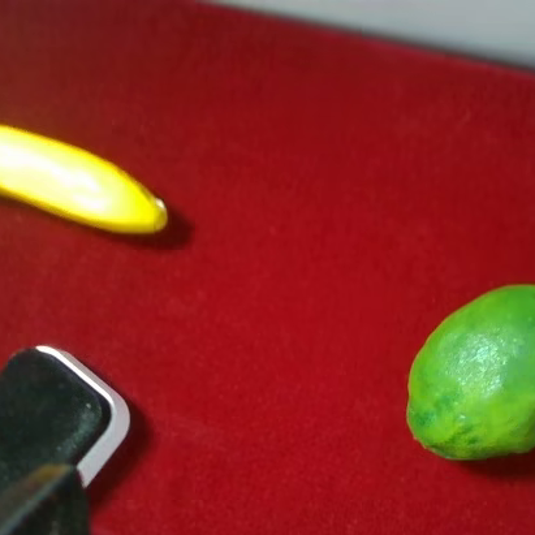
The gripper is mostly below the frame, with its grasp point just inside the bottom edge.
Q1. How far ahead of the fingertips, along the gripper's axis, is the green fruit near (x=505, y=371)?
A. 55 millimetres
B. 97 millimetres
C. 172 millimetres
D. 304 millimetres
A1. C

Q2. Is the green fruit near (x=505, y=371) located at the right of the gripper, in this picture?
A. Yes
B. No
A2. A

